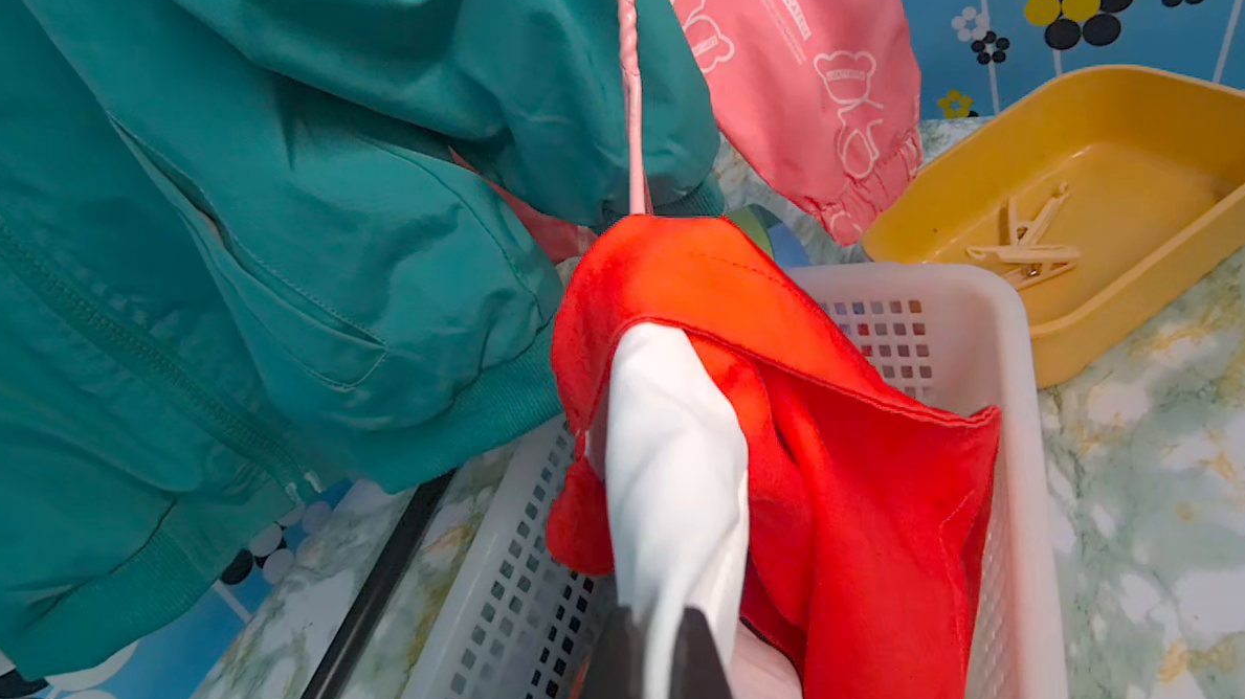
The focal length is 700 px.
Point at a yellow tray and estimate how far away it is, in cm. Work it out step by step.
Pixel: (1169, 153)
Edge pixels: (1018, 103), (1170, 301)
Size in the image = √((1170 − 1018)² + (301 − 103)²) = 250 px
Real size ≈ 17.7 cm
Distance = focal length × real size ÷ size in the image = 700 × 17.7 ÷ 250 = 49.6 cm
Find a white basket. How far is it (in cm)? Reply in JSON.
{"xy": [932, 319], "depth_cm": 38.1}
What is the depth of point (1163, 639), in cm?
31.7
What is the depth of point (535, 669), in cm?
37.7
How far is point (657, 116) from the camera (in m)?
0.285
